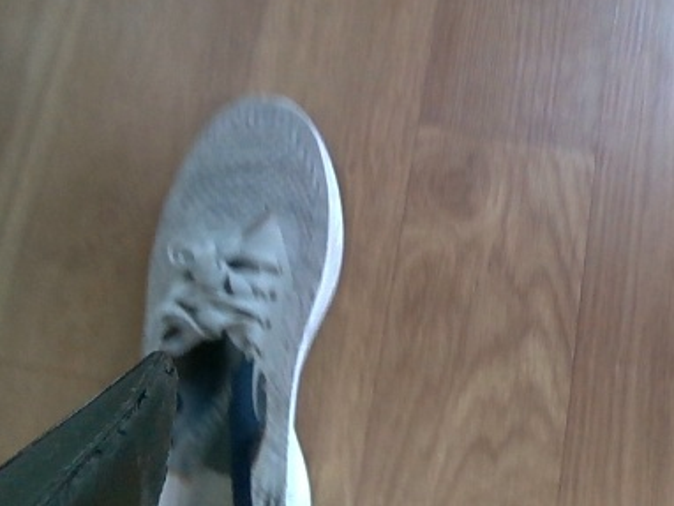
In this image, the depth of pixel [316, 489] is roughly 37.1 centimeters.
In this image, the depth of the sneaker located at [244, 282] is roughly 30.4 centimeters.
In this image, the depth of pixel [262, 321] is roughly 29.9 centimeters.
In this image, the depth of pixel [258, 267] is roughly 31.5 centimeters.
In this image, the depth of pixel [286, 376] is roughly 31.0 centimeters.
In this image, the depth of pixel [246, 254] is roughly 31.6 centimeters.
